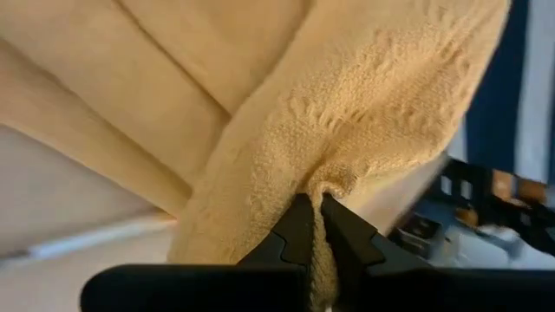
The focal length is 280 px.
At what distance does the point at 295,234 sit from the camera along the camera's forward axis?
2.75 inches

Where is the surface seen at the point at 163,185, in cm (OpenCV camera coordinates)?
(-6.0, 1.4, 14.5)

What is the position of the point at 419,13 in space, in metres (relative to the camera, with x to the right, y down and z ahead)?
(0.059, -0.062, 0.118)

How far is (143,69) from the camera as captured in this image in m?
0.131

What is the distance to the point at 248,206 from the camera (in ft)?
0.355

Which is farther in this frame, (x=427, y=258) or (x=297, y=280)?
(x=427, y=258)

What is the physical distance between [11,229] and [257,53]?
144 mm

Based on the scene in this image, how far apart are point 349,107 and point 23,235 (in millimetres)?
139

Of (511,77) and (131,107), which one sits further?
(511,77)

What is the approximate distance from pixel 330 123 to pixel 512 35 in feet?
1.215

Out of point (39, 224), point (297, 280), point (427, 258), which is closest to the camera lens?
point (297, 280)

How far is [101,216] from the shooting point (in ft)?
0.416

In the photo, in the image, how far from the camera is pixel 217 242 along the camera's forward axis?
11.0 centimetres

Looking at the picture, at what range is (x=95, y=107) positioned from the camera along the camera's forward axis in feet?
0.394

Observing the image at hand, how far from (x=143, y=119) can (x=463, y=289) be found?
0.452 feet

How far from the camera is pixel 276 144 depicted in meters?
0.110

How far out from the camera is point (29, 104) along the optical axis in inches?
4.15

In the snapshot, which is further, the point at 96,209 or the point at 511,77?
the point at 511,77

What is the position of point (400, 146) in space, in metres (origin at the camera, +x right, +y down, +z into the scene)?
(0.050, -0.005, 0.115)

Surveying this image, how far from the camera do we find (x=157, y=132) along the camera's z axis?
0.139m

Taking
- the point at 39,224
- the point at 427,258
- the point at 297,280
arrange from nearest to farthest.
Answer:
the point at 297,280 < the point at 39,224 < the point at 427,258

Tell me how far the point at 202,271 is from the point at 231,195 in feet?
0.260
